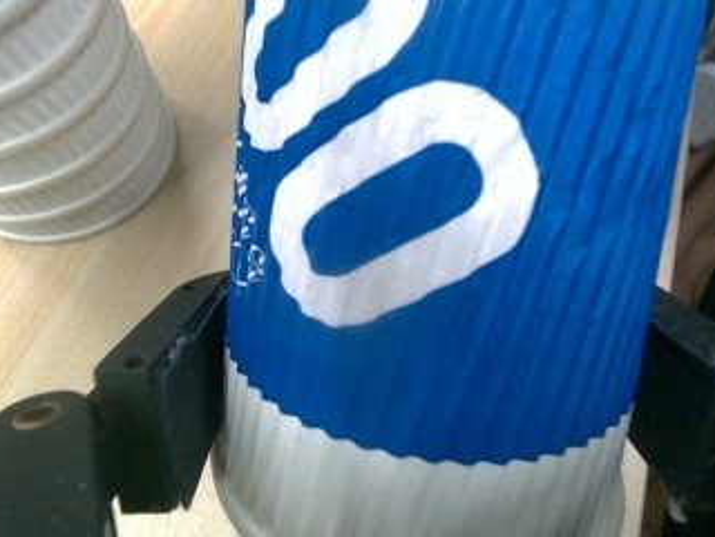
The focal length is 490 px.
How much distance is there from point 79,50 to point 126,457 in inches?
4.05

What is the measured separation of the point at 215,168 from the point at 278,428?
0.453 feet

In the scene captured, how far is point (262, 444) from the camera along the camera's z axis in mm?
62

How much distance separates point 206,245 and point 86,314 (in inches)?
1.72

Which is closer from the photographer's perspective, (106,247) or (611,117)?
(611,117)

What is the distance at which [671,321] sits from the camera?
0.232 feet

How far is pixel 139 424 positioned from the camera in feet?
0.210

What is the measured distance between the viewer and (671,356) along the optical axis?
0.221 ft

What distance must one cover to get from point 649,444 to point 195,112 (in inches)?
7.04

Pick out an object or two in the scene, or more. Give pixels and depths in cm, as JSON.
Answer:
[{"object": "cup", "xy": [450, 249], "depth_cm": 4.8}]

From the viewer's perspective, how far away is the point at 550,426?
55 millimetres

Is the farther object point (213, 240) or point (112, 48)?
point (213, 240)

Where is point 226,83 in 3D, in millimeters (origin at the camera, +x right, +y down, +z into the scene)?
(-52, -73, 193)

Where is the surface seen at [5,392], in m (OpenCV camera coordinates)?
(-0.106, 0.037, 0.146)

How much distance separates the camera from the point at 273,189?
53 mm

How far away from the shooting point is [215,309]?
0.266ft

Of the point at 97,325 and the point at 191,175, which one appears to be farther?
the point at 191,175

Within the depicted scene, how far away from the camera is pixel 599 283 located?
51 millimetres
